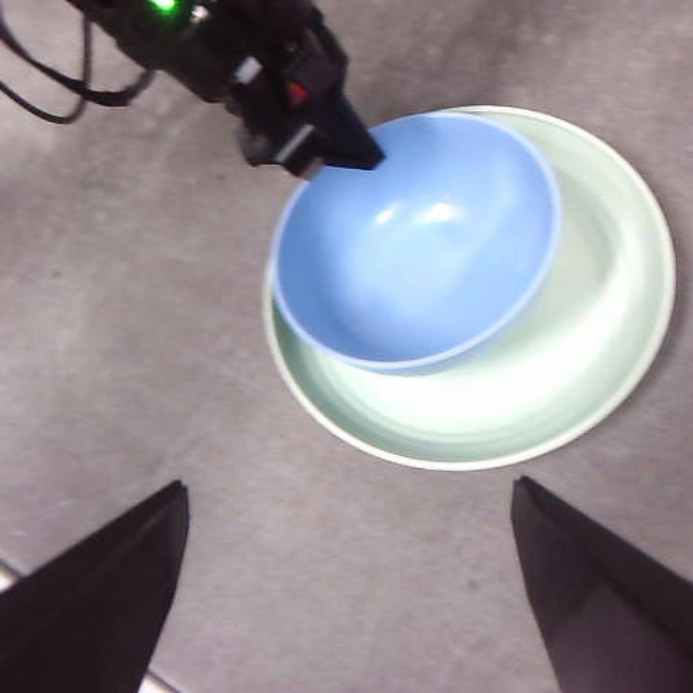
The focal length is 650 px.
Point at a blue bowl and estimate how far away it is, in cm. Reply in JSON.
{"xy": [406, 260], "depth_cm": 35.5}
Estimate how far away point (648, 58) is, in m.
0.38
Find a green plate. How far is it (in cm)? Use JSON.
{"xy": [576, 354], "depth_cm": 32.2}
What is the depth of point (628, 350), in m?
0.31
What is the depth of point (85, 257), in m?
0.42
